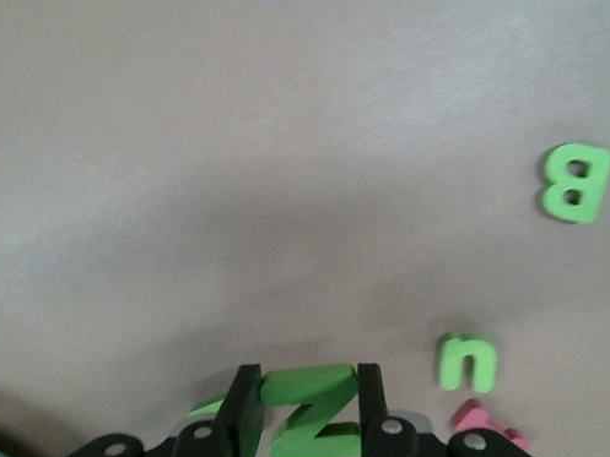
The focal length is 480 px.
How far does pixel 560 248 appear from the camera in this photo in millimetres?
196

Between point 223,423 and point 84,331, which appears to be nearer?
point 223,423

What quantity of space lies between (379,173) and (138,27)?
0.120 meters

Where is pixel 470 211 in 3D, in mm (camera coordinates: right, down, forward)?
(71, -7, 198)

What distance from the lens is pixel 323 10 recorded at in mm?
192

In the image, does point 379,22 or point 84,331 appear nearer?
point 379,22

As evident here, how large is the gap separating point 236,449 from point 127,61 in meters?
0.163

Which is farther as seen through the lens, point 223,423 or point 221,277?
point 221,277

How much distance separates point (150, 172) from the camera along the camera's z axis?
0.703ft

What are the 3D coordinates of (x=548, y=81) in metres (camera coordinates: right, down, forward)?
(0.099, -0.060, 0.185)

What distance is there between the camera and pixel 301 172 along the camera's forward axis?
8.08 inches

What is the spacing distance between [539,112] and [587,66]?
0.026m

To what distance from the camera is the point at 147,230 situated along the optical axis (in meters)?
0.219

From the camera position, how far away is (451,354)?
0.664 feet

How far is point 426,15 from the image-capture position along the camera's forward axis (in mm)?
187

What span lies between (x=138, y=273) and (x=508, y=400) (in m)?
0.179

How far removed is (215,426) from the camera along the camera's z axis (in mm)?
121

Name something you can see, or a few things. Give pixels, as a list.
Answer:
- pink letter (485, 422)
